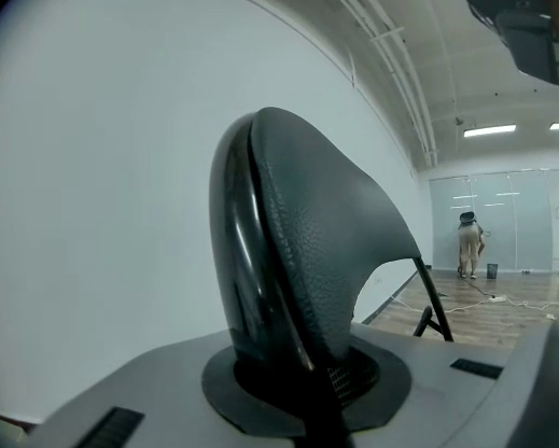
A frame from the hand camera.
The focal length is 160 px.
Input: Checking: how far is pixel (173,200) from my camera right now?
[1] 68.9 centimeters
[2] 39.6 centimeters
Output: 2
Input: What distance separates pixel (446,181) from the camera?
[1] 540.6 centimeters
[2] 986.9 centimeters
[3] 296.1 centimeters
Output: 3
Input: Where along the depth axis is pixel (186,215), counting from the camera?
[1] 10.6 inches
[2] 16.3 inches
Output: 2
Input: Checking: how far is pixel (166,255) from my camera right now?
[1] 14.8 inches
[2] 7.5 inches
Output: 1
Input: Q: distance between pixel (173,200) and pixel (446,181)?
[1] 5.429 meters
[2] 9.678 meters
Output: 1
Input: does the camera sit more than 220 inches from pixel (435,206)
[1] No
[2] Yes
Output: 1
